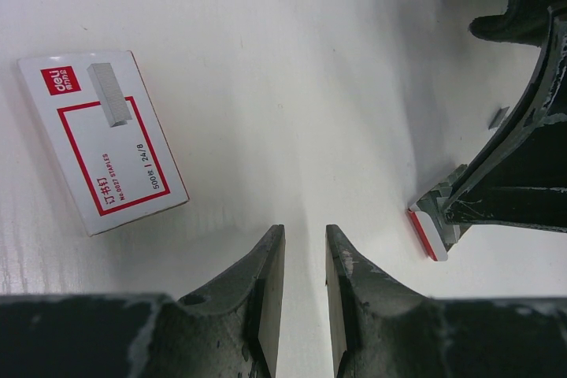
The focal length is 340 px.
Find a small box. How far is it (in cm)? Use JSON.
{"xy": [87, 90], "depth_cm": 13.0}
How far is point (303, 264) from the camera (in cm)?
18.2
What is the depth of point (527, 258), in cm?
30.2
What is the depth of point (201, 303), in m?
0.069
